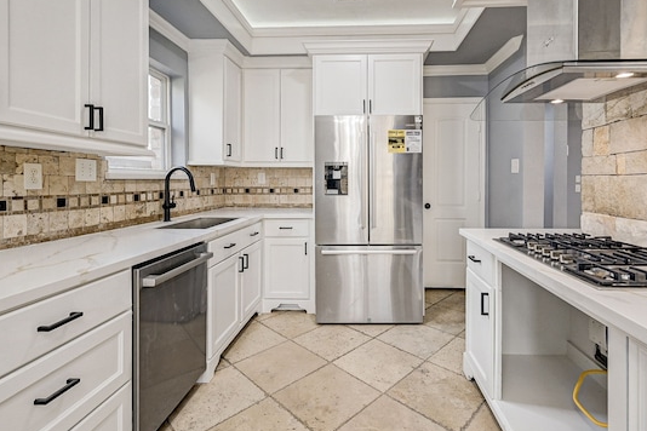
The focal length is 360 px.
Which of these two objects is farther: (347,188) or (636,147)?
(347,188)

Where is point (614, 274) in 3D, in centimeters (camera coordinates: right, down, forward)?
(87, 17, 108)

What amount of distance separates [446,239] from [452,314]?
97cm

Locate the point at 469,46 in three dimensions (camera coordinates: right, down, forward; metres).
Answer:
(1.35, -1.57, 3.27)

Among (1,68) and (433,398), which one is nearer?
(1,68)

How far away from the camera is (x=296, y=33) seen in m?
3.27

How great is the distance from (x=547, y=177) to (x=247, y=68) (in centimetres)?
288

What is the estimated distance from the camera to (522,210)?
3.18 m

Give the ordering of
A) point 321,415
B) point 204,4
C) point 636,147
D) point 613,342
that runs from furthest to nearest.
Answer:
point 204,4 → point 321,415 → point 636,147 → point 613,342

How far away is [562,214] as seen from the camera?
9.16 feet

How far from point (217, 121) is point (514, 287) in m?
2.57

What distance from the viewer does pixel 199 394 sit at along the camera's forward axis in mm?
2054

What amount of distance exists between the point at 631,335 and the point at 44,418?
5.16ft

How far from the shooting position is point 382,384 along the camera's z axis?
2175 millimetres

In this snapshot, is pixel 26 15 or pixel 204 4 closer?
pixel 26 15

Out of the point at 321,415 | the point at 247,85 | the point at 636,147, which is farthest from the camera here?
the point at 247,85

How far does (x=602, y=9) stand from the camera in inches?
50.6

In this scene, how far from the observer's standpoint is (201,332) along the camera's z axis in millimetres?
2048

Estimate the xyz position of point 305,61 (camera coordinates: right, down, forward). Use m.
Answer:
(-0.17, -1.53, 3.45)

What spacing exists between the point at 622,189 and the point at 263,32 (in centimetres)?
298

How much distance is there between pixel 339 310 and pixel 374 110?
1.73 meters

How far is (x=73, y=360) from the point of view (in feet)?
3.75

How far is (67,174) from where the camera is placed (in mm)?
1807
